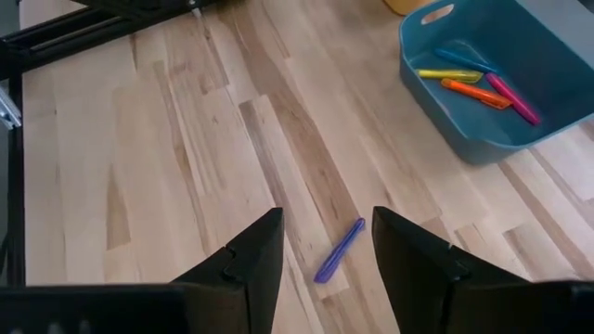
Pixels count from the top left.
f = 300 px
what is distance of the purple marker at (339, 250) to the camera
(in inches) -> 13.4 inches.
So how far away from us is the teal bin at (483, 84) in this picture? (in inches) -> 15.9 inches.
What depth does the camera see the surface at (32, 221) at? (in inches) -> 15.5 inches.
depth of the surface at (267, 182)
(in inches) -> 15.1 inches.
